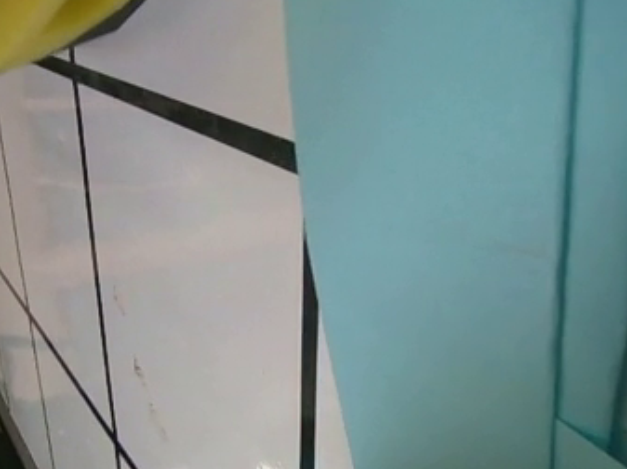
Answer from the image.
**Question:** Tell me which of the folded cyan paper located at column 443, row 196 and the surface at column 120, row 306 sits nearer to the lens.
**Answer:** the folded cyan paper located at column 443, row 196

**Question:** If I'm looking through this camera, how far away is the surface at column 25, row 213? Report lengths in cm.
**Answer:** 25.4 centimeters

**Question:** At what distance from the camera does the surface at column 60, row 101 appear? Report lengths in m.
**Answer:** 0.187 meters

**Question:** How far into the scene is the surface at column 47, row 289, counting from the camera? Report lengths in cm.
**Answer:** 24.6 centimeters

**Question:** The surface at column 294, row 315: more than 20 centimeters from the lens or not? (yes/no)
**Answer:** no

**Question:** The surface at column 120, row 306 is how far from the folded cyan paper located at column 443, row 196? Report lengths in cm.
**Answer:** 12.6 centimeters

